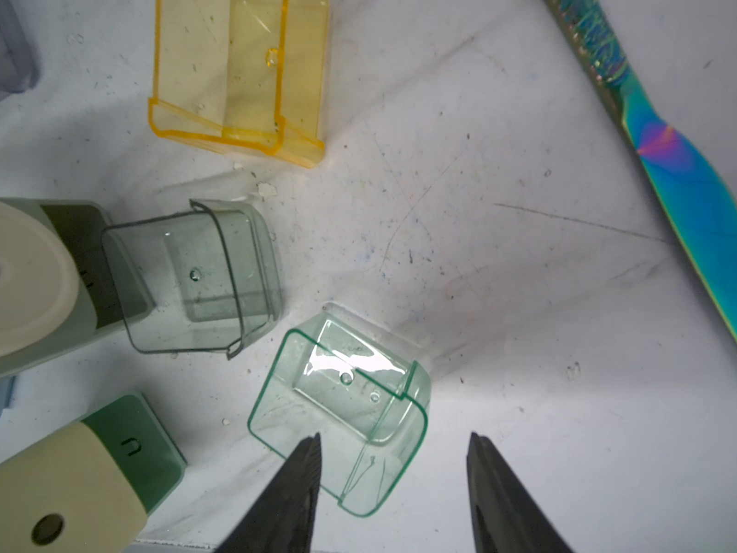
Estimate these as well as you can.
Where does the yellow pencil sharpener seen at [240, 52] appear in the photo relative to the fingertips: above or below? above
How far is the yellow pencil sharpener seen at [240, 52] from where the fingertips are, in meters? 0.152
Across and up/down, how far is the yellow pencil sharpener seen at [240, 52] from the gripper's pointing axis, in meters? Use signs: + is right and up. (-0.064, 0.107)
